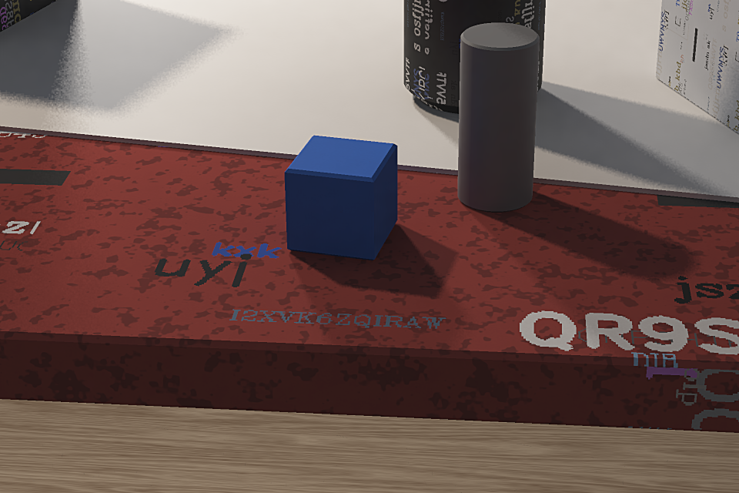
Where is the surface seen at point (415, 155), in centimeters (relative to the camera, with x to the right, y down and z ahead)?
(1.9, -3.8, 64.5)

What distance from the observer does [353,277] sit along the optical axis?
0.555m

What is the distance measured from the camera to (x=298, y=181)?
0.558 m

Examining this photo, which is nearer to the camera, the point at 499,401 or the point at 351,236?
the point at 499,401

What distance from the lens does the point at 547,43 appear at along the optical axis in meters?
0.764

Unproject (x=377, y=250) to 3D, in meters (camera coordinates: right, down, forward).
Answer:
(0.003, 0.002, 0.567)

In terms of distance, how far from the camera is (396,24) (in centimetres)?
79.2

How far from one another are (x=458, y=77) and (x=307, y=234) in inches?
5.46

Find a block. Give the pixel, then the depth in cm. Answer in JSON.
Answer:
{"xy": [341, 197], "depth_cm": 55.6}

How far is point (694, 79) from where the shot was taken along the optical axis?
0.687m

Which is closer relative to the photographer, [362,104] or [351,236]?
[351,236]

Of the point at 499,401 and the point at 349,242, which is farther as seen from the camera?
the point at 349,242

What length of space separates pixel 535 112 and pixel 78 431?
49.72 inches

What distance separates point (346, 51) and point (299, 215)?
211 millimetres

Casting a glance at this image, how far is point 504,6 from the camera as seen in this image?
65.6 cm

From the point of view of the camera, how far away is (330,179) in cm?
55.4

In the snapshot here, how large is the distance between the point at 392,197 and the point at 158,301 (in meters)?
0.100

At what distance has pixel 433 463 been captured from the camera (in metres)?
1.700
